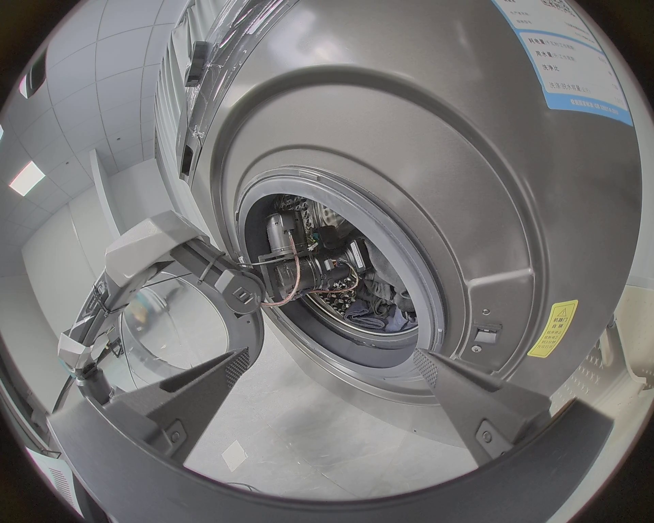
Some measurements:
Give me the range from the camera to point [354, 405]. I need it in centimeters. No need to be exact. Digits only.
44

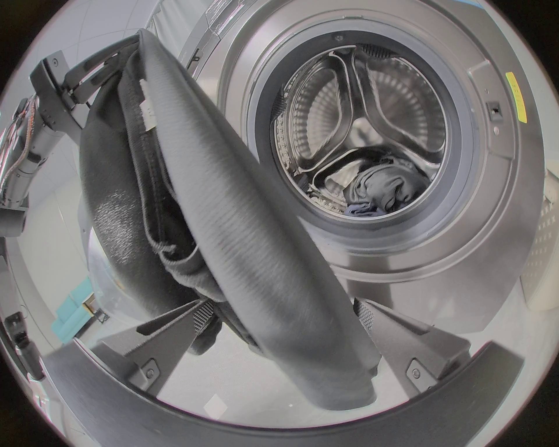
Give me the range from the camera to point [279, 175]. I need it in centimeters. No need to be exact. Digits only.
29

